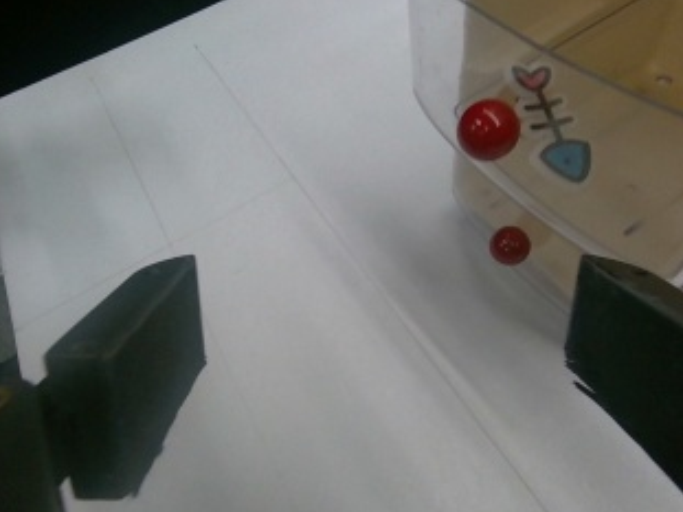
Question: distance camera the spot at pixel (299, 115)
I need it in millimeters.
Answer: 355 mm

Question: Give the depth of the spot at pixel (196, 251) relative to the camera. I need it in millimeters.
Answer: 302 mm

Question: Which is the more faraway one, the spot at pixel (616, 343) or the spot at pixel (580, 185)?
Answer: The spot at pixel (580, 185)

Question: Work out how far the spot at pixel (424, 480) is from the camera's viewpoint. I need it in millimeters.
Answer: 214 mm

